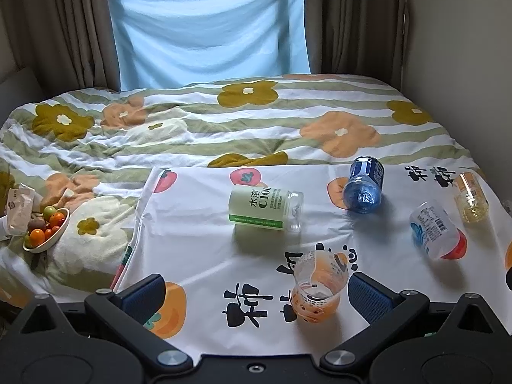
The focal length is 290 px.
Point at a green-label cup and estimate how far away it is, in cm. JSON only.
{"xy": [266, 208], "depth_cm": 40.9}
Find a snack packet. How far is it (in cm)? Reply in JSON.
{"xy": [20, 210], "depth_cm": 67.1}
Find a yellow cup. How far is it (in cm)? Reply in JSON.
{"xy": [471, 196], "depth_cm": 40.7}
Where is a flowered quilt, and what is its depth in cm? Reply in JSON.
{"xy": [224, 126], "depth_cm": 103.0}
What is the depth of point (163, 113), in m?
1.121
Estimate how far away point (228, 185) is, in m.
0.529
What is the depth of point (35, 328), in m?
0.067
